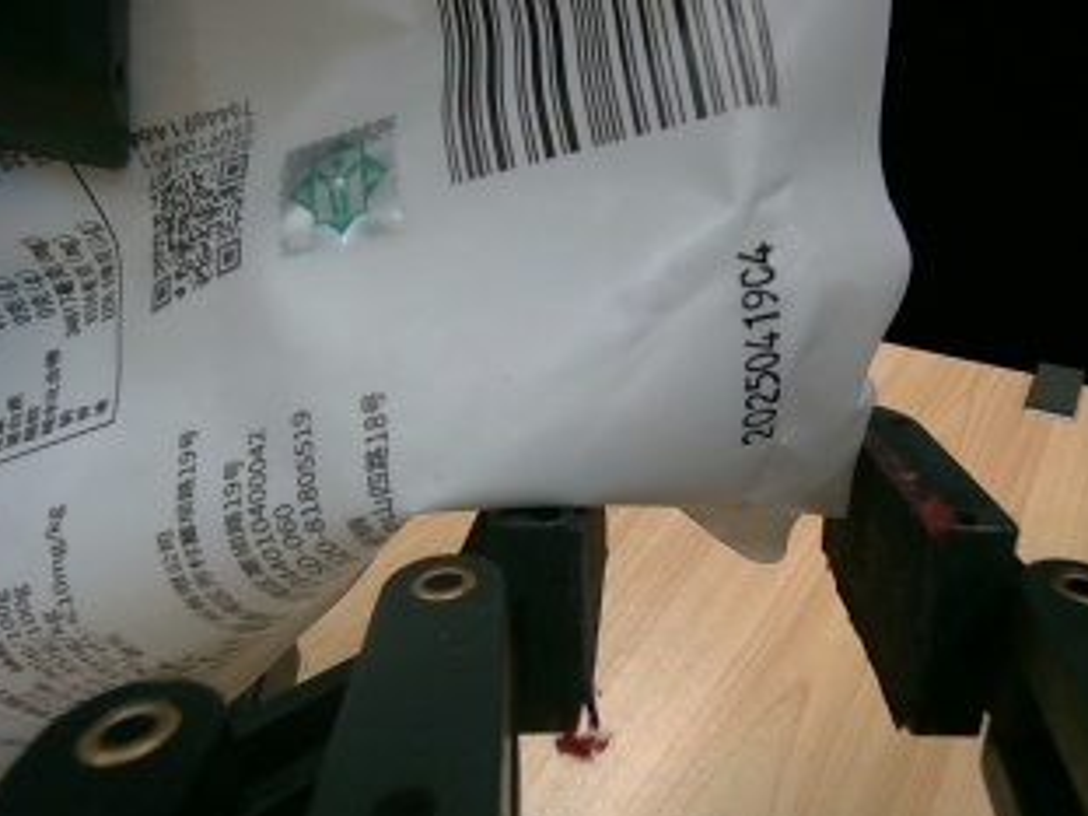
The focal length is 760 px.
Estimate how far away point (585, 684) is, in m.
0.07
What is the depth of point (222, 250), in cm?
7.5
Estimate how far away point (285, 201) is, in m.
0.07
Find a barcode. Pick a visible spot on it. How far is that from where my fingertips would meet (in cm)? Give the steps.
Where the fingertips would meet: pixel (709, 471), depth ≈ 11.4 cm
Barcode: pixel (575, 75), depth ≈ 6.9 cm
Forward = object depth − fingertip depth = 6.9 − 11.4 = -4.5 cm
Right of the fingertips ≈ -1.6 cm
Down from the fingertips ≈ -3.9 cm
Total distance = √(forward² + right² + down²) = √((-4.5)² + (-1.6)² + (-3.9)²) = 6.2 cm
